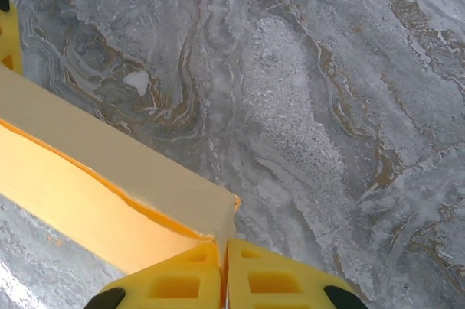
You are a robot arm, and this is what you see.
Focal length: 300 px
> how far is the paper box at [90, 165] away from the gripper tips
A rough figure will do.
Approximately 5 centimeters
